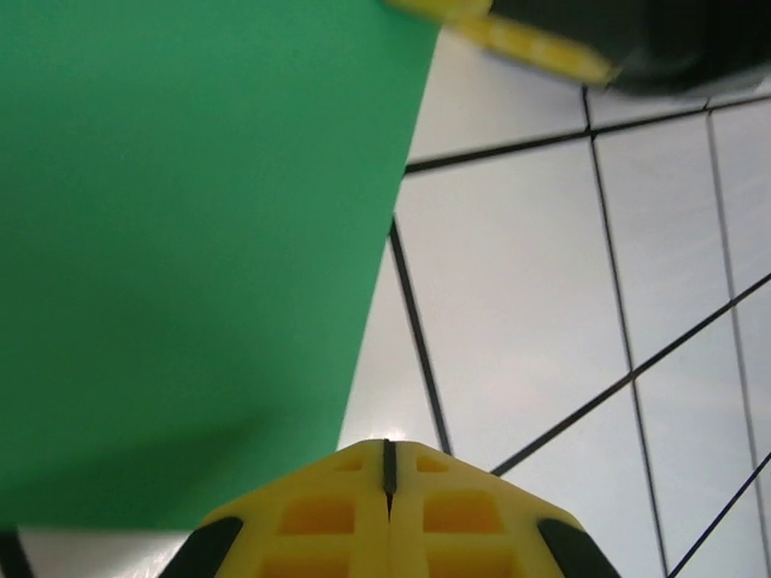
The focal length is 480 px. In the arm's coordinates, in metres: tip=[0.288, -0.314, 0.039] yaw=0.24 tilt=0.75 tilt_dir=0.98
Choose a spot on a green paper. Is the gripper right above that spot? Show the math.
Green paper: pixel (205, 151)
Where the gripper would land: (318, 429)
Gap right in the picture: about -0.028 m
Gap up in the picture: about 0.066 m
Picture right, in the arm's axes = (cos(yaw), sin(yaw)) = (cos(0.24), sin(0.24)) = (0.971, 0.238)
Picture up, in the arm's axes = (-sin(yaw), cos(yaw)) = (-0.238, 0.971)
Move = gap right * picture right + gap up * picture up = -0.028 * (0.971, 0.238) + 0.066 * (-0.238, 0.971) = (-0.043, 0.057) m
New position = tip + move = (0.288, -0.314) + (-0.043, 0.057) = (0.245, -0.257) m
Length of the move = sqrt((-0.043)^2 + 0.057^2) = 0.071 m
Lined up (within 0.02 m)? 0.071 >= 0.02, so no
